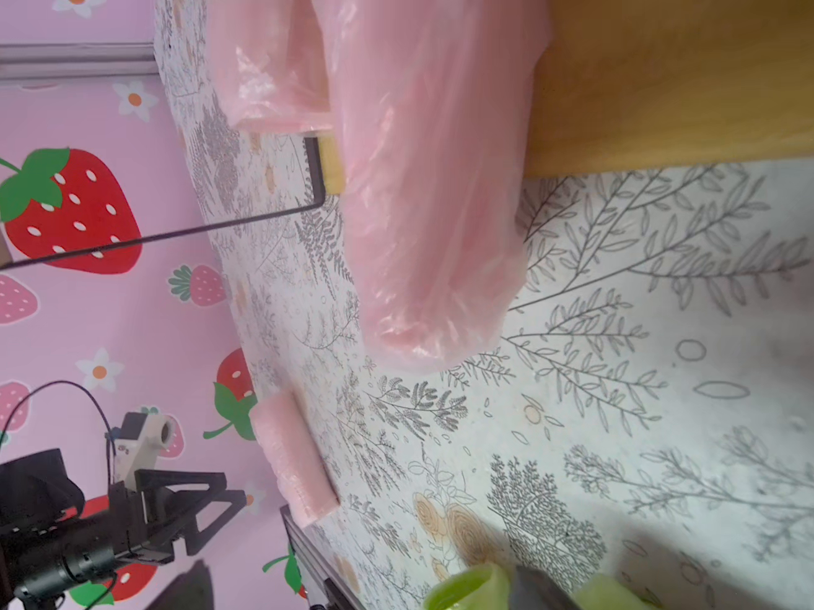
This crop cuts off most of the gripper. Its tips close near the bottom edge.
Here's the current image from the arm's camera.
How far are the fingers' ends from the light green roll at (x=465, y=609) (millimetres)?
119mm.
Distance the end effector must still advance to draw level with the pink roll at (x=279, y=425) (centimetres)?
30.5cm.
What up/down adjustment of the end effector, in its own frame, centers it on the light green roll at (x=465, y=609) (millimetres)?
Down by 90mm.
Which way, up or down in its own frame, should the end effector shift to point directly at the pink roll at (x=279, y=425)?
Down.
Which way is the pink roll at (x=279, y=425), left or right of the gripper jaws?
Left.
